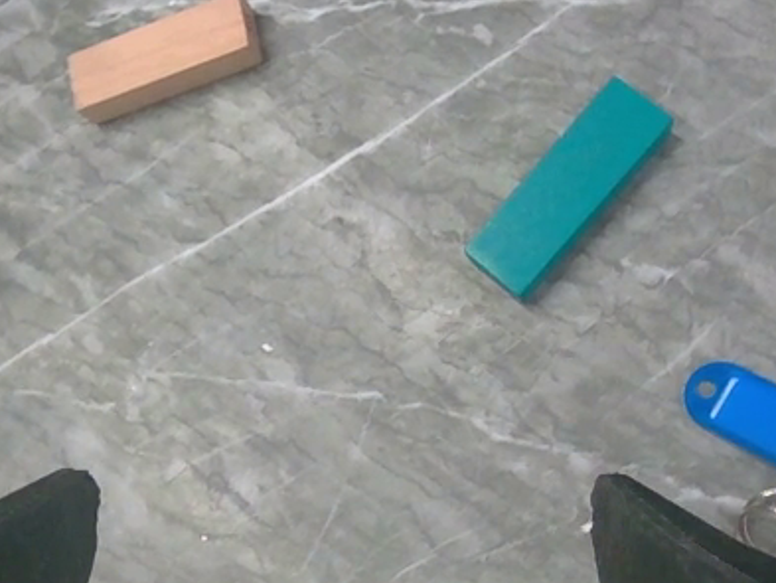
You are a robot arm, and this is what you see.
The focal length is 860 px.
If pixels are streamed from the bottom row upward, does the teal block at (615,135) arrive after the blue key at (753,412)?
Yes
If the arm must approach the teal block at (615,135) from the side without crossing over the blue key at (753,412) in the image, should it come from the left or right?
Left
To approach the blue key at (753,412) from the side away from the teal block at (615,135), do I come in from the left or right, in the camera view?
Right
